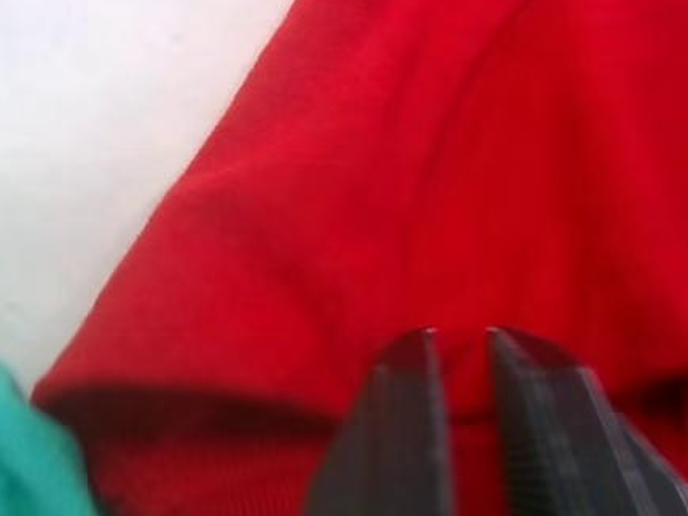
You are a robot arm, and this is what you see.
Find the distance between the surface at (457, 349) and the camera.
around 96 mm

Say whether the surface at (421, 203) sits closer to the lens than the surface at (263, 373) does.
no

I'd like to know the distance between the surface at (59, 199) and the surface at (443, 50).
around 83 mm

